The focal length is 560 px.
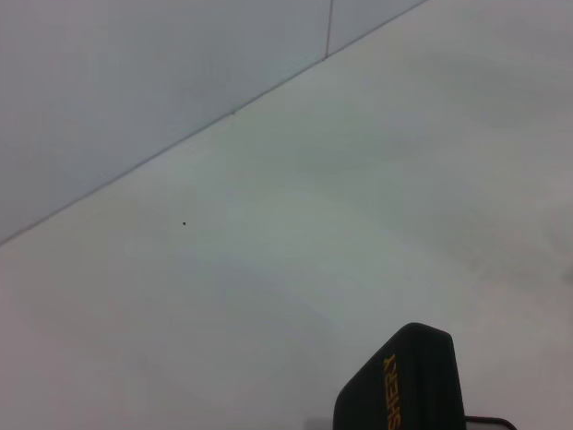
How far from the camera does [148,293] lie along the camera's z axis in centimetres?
36.2

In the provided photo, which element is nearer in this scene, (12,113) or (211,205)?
(12,113)

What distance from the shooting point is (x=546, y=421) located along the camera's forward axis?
12.13 inches

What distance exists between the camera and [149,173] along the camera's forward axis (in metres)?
0.436

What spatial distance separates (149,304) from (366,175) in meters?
0.195

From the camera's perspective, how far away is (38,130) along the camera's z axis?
35.0 centimetres

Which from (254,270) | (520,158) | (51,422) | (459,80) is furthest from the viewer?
(459,80)

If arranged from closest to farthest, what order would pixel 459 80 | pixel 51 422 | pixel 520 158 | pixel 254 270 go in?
pixel 51 422, pixel 254 270, pixel 520 158, pixel 459 80

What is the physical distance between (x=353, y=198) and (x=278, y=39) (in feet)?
0.534

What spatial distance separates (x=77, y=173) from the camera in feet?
1.268

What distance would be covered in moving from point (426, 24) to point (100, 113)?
16.37 inches

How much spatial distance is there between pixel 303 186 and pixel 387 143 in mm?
91

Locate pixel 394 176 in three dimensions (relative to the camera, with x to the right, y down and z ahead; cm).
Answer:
(8.5, -3.0, 44.4)

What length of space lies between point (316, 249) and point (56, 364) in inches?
7.01

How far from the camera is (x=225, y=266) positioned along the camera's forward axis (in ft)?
1.245

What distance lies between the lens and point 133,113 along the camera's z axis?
39.5 cm

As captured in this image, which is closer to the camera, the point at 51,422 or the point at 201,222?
the point at 51,422

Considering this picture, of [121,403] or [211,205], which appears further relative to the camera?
[211,205]

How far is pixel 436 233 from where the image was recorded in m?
0.404

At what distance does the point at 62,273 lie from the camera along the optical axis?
0.371 m

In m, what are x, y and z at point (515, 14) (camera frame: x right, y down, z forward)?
(0.268, -0.236, 0.671)

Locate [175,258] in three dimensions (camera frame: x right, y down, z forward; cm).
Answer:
(-7.6, 3.0, 38.4)

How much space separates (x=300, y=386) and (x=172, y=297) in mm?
101
